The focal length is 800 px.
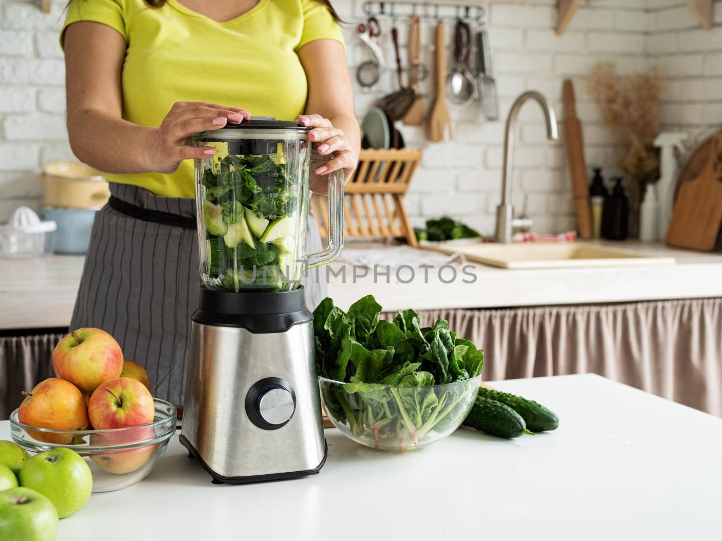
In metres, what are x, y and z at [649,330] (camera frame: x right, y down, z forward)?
(0.80, 0.17, 2.22)

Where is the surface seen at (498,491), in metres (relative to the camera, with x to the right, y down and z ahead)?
(0.14, 0.23, 0.83)

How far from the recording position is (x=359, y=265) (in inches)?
83.1

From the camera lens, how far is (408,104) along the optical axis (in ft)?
8.55

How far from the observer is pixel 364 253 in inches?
90.2

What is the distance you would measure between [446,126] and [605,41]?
70 cm

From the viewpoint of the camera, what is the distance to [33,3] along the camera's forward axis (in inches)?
90.5

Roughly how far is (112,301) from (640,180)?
6.88ft

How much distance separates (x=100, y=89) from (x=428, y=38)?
163cm

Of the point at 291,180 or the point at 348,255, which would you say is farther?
the point at 348,255

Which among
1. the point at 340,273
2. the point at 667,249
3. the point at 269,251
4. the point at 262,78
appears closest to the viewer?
the point at 269,251

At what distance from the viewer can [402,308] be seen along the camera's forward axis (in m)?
1.99

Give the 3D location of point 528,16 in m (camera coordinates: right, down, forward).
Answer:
(0.57, -0.87, 2.76)

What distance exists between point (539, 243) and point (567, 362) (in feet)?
1.83

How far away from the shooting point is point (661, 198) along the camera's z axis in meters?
2.77

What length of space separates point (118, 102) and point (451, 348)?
71 centimetres

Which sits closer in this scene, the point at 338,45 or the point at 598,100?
the point at 338,45

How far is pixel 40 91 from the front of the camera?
7.66ft

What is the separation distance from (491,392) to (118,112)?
0.72 meters

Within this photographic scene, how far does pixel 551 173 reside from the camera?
113 inches

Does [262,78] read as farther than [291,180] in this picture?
Yes

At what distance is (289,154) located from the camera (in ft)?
2.79

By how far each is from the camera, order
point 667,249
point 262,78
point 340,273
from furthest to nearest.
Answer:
point 667,249, point 340,273, point 262,78
